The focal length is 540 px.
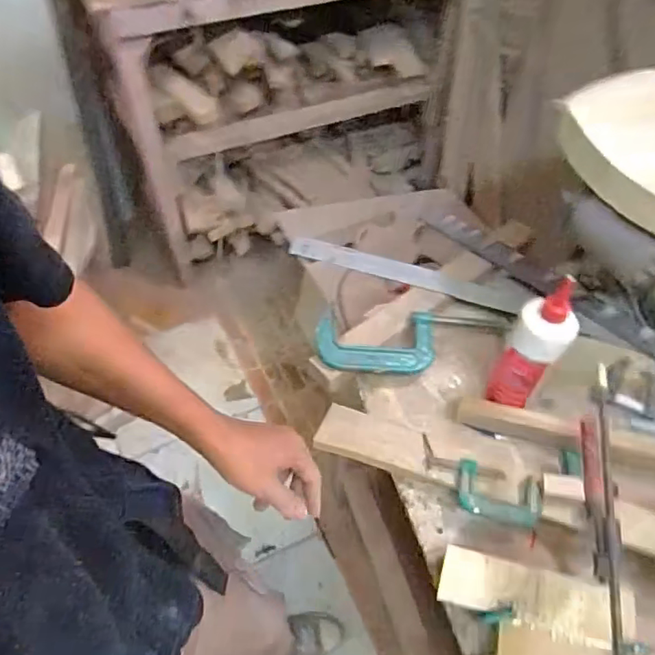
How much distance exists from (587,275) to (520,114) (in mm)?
964

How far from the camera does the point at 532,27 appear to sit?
1473 mm

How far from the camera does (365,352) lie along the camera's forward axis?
0.760 m

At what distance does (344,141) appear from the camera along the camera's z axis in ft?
5.945

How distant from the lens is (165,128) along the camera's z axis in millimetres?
1389

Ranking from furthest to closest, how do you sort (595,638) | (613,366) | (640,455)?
(613,366) > (640,455) > (595,638)

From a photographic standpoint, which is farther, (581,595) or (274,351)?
(274,351)

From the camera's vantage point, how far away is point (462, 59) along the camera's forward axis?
156.3 cm

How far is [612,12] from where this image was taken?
1353 millimetres

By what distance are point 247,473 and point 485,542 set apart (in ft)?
1.070

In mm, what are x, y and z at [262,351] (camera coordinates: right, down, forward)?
(-198, 72, 1654)

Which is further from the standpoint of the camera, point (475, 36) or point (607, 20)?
point (475, 36)

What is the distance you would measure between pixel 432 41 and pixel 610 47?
46.2cm

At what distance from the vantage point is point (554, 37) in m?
1.454

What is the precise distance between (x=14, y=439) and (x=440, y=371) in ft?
2.116

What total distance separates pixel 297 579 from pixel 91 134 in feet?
4.368

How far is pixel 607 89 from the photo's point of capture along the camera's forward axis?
74.4 centimetres

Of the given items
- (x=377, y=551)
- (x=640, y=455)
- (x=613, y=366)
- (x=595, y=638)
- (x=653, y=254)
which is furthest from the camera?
(x=377, y=551)

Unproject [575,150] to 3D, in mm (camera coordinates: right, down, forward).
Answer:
(296, -212, 649)

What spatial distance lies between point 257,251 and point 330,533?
959 millimetres

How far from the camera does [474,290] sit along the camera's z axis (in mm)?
845

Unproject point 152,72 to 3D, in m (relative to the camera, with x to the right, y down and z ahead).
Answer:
(-0.410, -0.595, 1.267)

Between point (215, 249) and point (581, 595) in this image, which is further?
point (215, 249)
